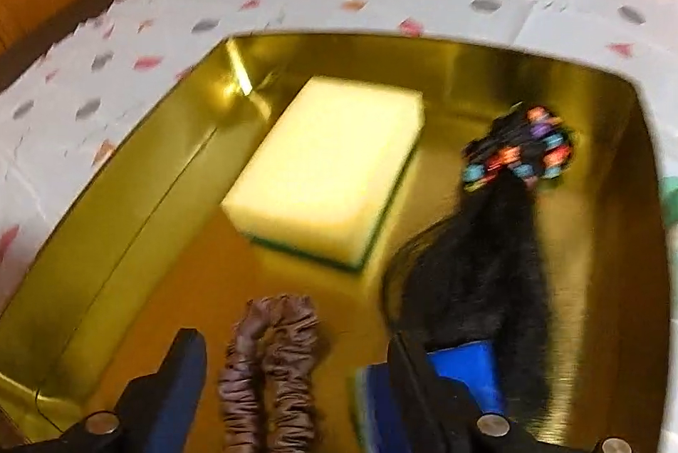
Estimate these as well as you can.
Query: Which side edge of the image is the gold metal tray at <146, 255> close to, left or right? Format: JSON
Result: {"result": "left"}
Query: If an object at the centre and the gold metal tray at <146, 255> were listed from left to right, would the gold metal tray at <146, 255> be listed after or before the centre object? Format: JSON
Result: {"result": "before"}
